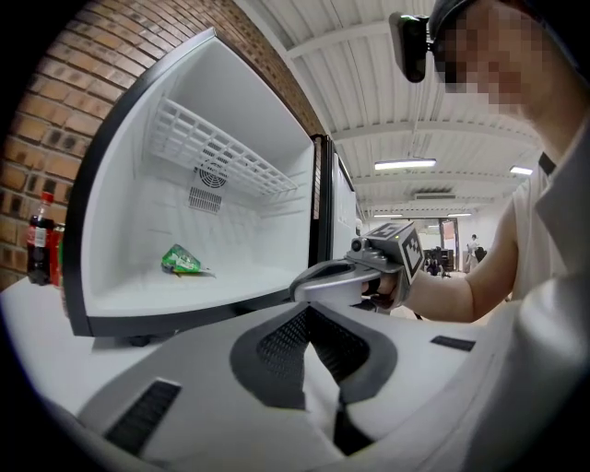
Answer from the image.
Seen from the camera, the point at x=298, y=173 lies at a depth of 401 millimeters.
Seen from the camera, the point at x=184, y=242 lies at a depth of 268 millimeters.
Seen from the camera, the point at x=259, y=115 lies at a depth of 267 millimeters.
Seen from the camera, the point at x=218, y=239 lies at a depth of 347 millimeters.
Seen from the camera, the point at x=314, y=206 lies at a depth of 375 millimeters.
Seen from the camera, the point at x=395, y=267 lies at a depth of 143 millimeters.
